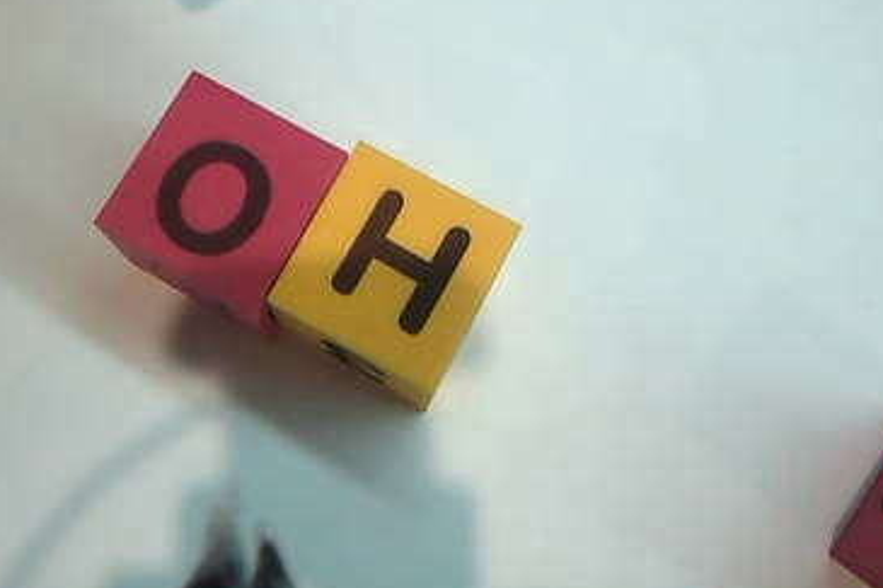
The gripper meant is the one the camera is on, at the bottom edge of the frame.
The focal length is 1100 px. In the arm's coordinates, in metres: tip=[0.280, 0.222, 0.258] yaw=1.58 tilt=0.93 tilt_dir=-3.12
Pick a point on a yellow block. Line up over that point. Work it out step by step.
Yellow block: pixel (397, 260)
Spot straight below the gripper: (336, 575)
Gap right in the picture: about 0.016 m
Gap up in the picture: about 0.077 m
Picture right, in the arm's axes = (cos(yaw), sin(yaw)) = (cos(1.58), sin(1.58)) = (-0.009, 1.000)
Picture up, in the arm's axes = (-sin(yaw), cos(yaw)) = (-1.000, -0.009)
Move = gap right * picture right + gap up * picture up = 0.016 * (-0.009, 1.000) + 0.077 * (-1.000, -0.009) = (-0.077, 0.015) m
Target = tip + move = (0.280, 0.222) + (-0.077, 0.015) = (0.203, 0.237) m
Length of the move = sqrt((-0.077)^2 + 0.015^2) = 0.078 m
Lined up to begin with (within 0.02 m)? 0.078 >= 0.02, so no
